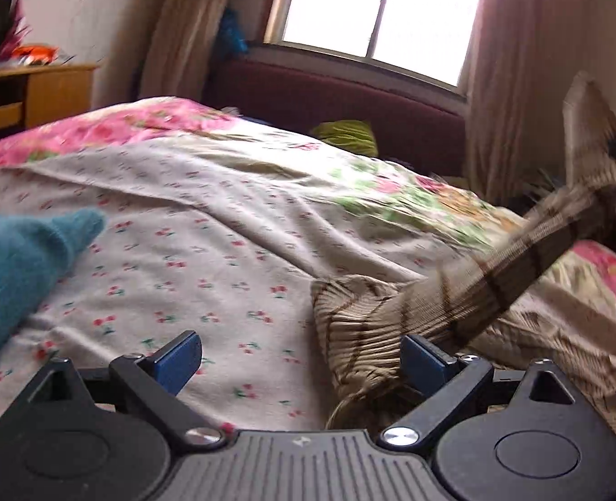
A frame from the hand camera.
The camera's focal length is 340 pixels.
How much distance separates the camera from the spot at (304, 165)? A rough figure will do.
74 cm
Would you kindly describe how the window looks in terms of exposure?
The window is overexposed and looks almost pure white.
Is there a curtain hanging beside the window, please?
Yes, there is a curtain hanging beside the window.
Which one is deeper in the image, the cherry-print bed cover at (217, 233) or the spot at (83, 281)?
The cherry-print bed cover at (217, 233)
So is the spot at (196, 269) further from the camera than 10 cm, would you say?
Yes
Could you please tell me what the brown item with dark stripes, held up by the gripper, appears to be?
It appears to be a piece of striped cloth, possibly a garment.
